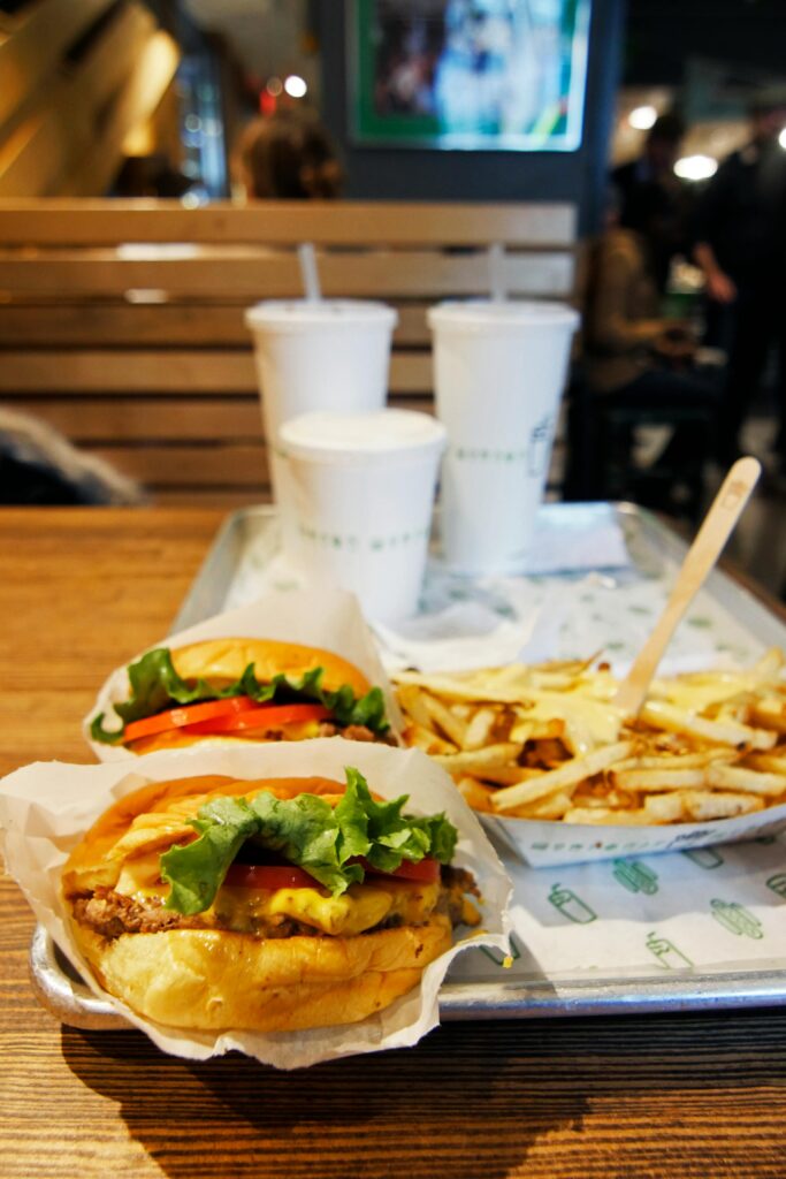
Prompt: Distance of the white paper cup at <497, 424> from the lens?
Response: 56.2 cm

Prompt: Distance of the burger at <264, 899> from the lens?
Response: 28.7 cm

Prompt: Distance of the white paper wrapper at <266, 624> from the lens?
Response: 43.1 cm

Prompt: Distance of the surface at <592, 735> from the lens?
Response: 36.4 cm

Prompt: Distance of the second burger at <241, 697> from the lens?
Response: 38.3 cm

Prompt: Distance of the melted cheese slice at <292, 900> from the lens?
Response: 28.4 cm

